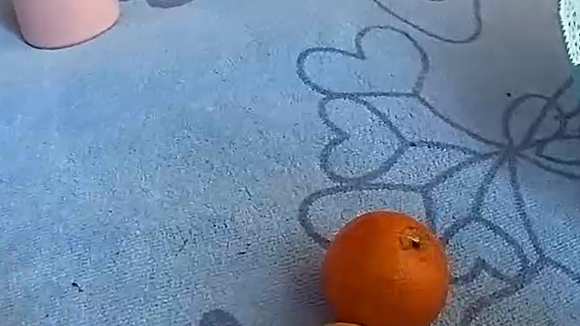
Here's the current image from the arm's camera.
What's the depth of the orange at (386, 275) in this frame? 6 inches
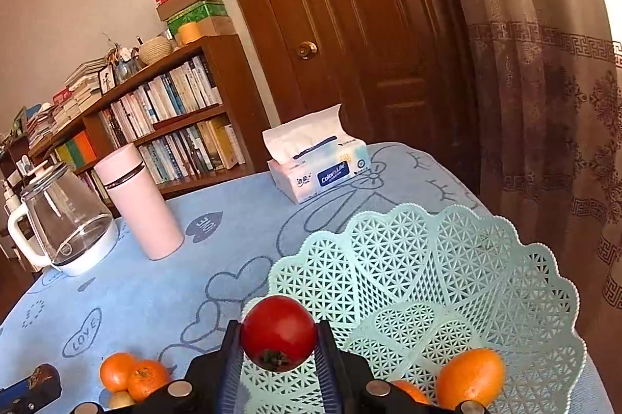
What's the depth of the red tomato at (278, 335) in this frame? 4 inches
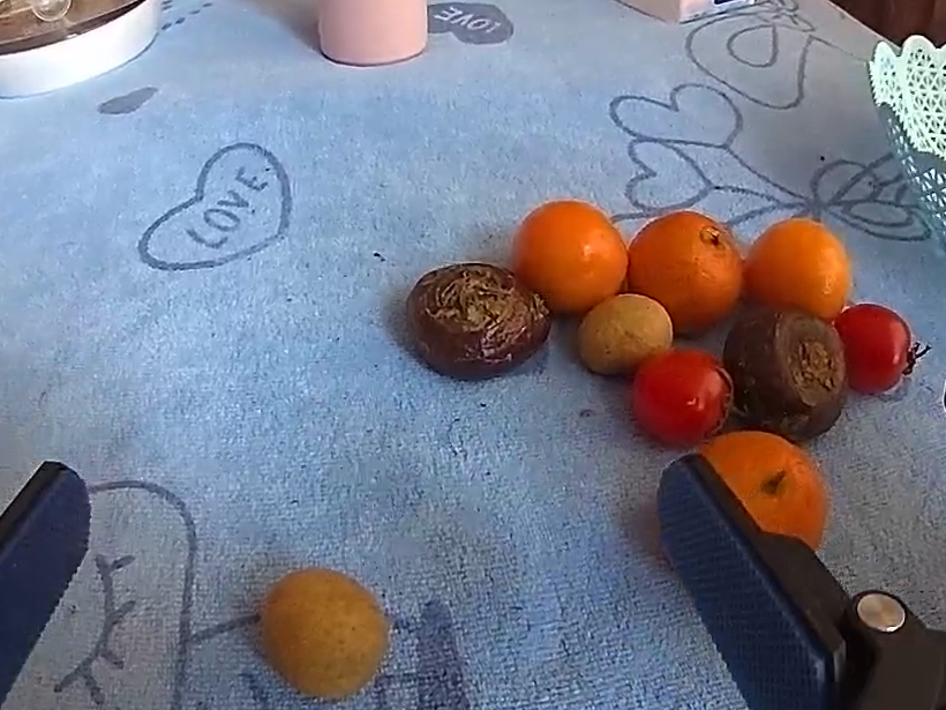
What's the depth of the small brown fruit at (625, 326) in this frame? 8 inches
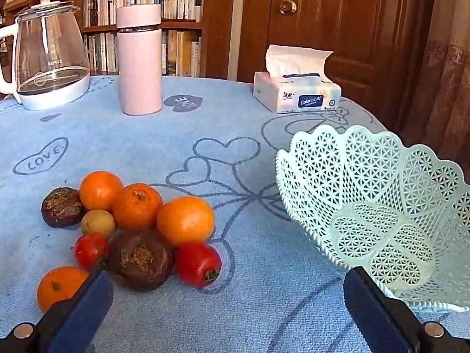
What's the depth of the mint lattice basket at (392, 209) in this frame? 10 inches
